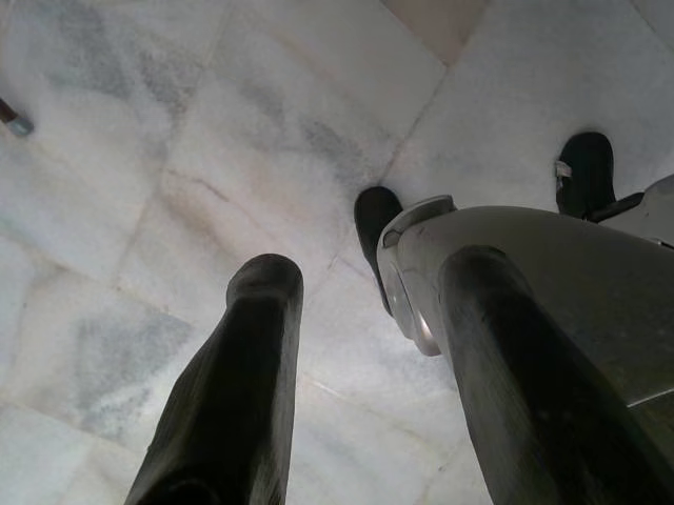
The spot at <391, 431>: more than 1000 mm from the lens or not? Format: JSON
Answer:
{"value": false}
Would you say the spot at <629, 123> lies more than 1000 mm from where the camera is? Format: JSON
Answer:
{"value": false}
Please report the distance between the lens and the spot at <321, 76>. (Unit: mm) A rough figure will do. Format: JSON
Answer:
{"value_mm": 540}
